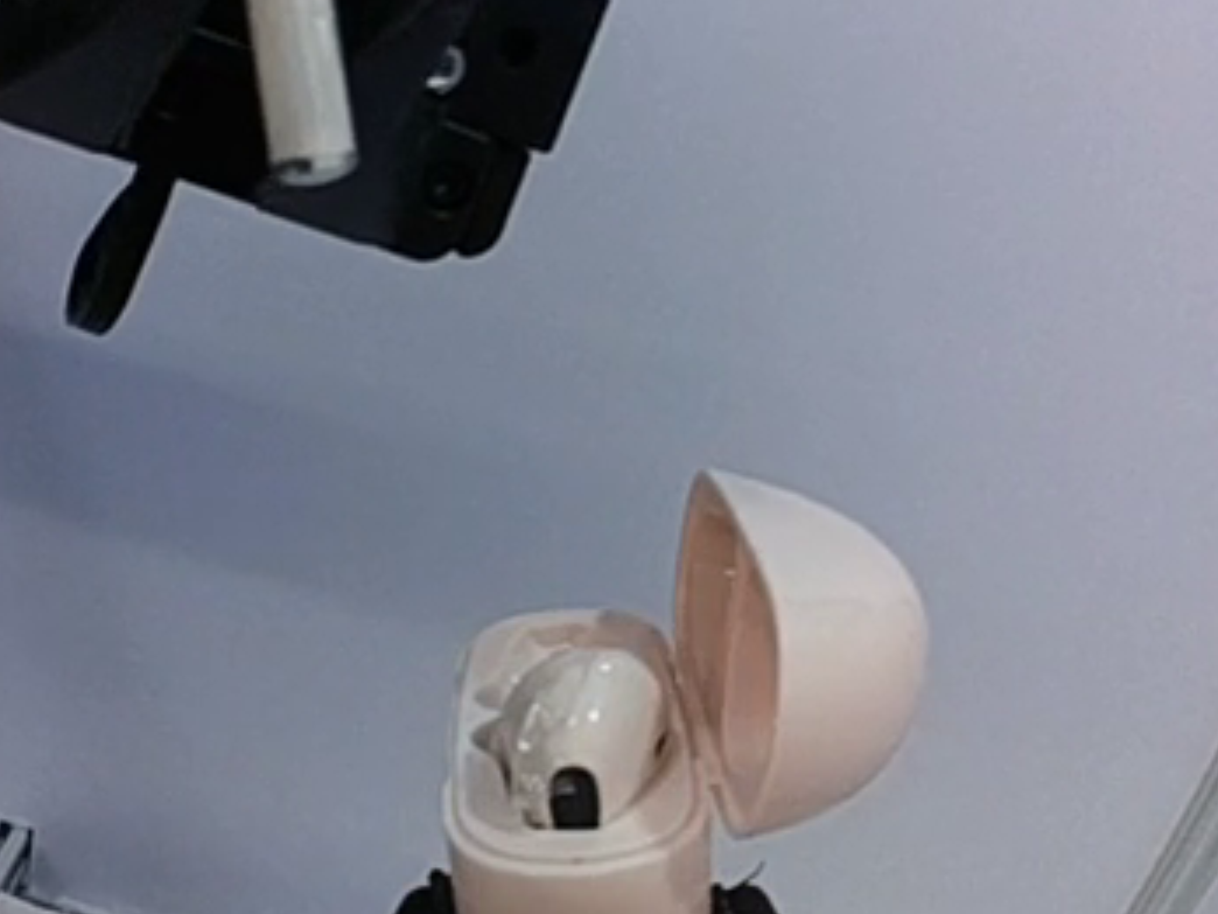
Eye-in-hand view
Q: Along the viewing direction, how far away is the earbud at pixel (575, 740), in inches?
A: Roughly 3.3 inches.
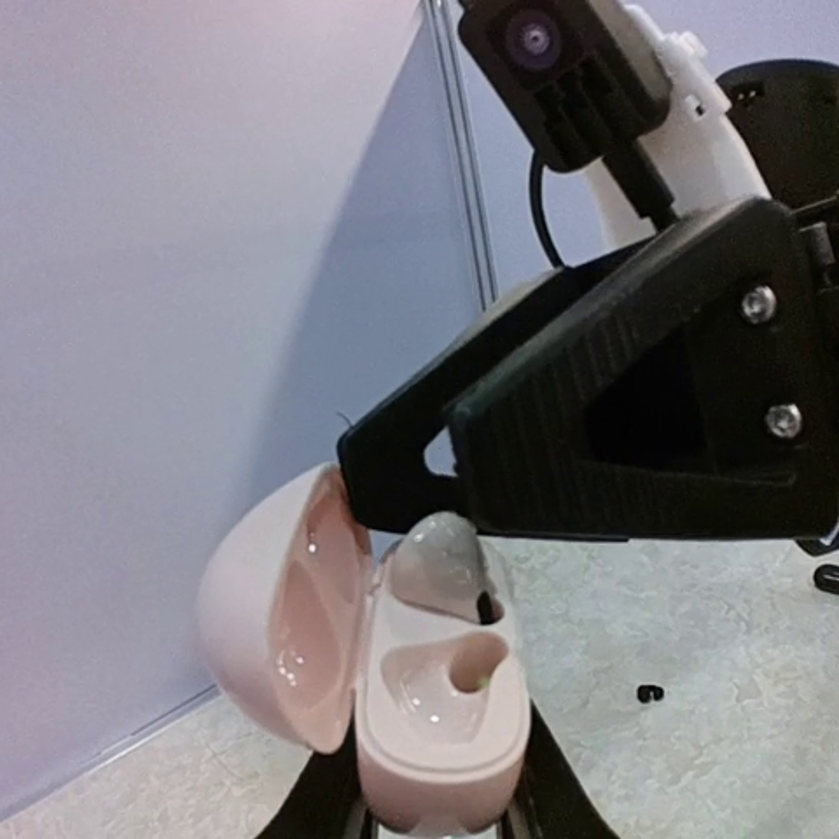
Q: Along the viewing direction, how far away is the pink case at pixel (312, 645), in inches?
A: Roughly 2.6 inches.
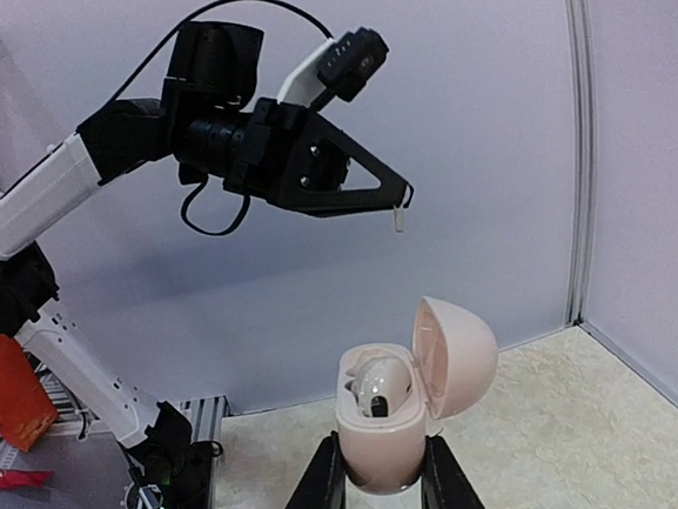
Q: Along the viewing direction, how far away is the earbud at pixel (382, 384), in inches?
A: Roughly 3.3 inches.
